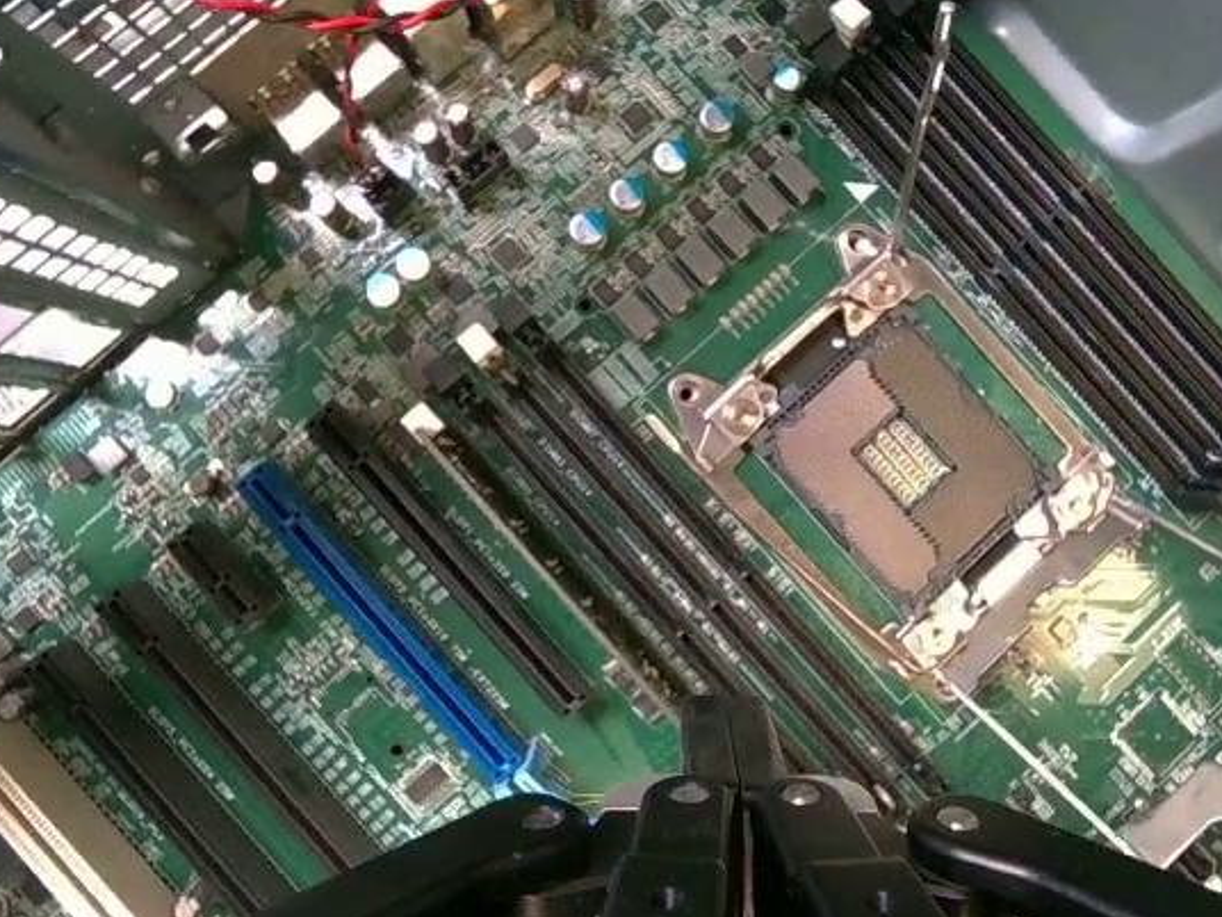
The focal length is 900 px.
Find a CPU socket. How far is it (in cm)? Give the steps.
Location: (924, 448)
Edge pixels: (784, 339), (1034, 598)
Size in pixels = sqrt((1034 - 784)^2 + (598 - 339)^2) = 360 px
Real size ≈ 8.4 cm
Depth = focal length * real size / size in pixels = 900 * 8.4 / 360 = 21.0 cm
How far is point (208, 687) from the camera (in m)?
0.204
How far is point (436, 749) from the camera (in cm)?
21.0
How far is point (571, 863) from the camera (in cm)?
9.8
